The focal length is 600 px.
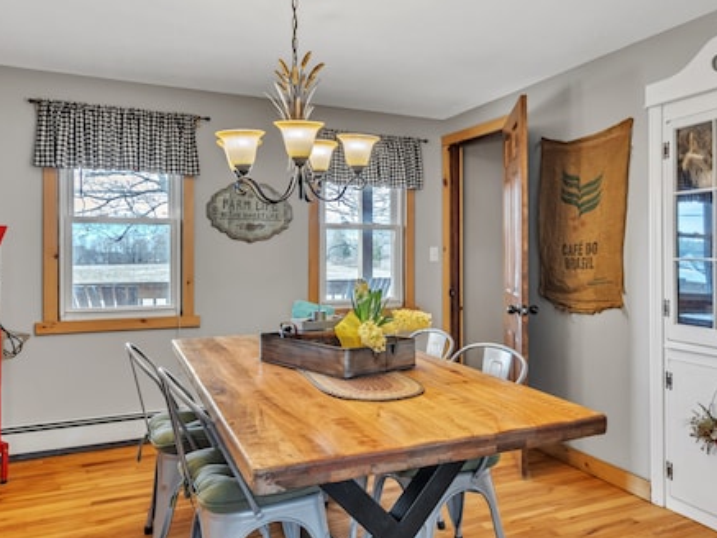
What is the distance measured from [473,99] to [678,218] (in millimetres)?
1914

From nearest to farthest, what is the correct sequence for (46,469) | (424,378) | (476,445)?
(476,445) → (424,378) → (46,469)

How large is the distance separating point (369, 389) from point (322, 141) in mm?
1112

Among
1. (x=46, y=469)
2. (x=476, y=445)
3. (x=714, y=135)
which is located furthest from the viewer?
(x=46, y=469)

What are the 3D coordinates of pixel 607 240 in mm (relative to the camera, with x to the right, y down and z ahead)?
(1420, -164, 3357)

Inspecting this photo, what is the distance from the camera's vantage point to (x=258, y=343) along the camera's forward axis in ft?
10.3

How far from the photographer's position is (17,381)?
12.6ft

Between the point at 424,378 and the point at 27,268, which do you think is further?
the point at 27,268

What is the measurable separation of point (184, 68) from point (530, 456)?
3.26m

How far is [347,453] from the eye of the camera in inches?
57.9

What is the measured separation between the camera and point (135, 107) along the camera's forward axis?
13.3 feet

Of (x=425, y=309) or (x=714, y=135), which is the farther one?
(x=425, y=309)

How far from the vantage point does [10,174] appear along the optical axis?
3.80 metres

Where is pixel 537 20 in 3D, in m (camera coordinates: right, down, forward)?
(0.89, -1.23, 2.92)

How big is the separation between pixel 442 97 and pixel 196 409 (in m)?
3.23

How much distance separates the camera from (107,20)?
300 cm

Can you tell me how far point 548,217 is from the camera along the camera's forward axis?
3790mm

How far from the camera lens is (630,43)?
316 centimetres

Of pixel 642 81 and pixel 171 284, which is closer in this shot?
pixel 642 81

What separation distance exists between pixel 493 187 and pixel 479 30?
2232 mm

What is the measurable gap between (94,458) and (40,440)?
356mm

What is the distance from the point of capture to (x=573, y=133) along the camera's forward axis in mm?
3604

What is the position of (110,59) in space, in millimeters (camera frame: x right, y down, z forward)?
(-1462, -1240, 3595)
